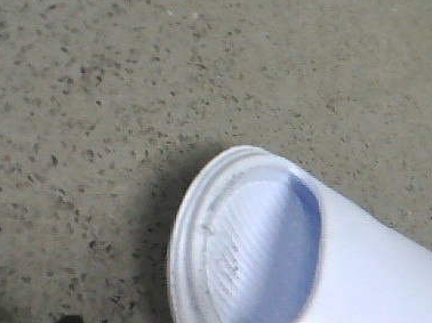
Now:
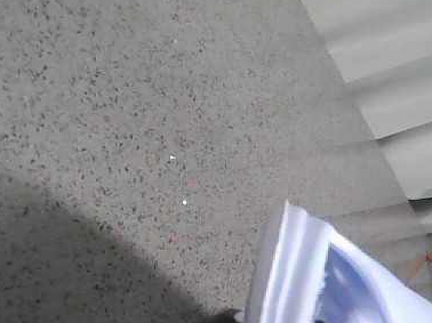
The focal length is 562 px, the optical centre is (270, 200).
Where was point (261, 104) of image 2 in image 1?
out of view
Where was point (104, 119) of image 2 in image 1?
hidden
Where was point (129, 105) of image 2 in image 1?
hidden
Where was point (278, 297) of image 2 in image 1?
moved
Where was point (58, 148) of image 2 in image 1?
out of view
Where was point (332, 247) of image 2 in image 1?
moved
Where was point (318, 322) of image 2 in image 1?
moved
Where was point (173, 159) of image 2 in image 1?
out of view
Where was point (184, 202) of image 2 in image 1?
out of view
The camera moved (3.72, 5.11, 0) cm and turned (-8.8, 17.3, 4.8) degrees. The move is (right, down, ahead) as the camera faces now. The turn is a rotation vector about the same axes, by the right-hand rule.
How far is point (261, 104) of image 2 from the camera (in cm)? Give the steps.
Match in image 1: out of view, so can't triangulate
Depth by eye ≈ 46.1 cm
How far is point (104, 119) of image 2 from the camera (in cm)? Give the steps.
Match in image 1: hidden, so can't triangulate
Depth by eye ≈ 28.2 cm
